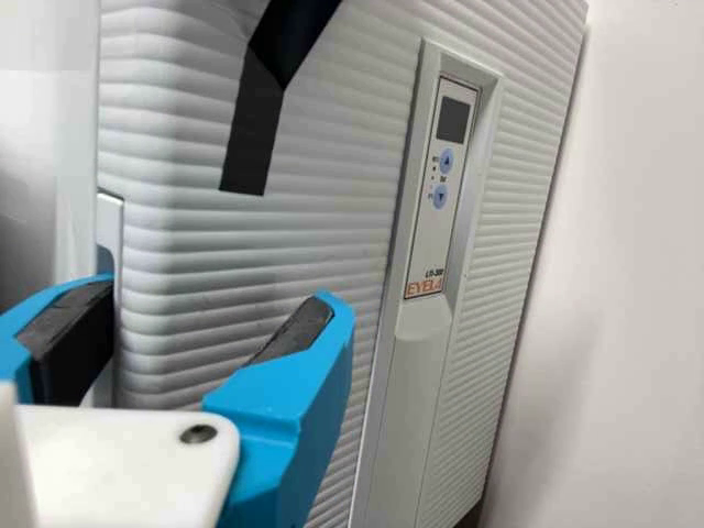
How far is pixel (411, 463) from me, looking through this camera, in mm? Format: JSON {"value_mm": 256}
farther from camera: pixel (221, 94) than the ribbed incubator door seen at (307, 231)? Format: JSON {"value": false}
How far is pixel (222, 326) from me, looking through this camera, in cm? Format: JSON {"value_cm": 15.8}
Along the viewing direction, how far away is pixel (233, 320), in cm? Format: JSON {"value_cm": 16.0}
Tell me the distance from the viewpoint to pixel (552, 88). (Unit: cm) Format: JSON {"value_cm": 26.1}
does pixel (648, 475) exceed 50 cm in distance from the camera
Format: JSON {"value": false}
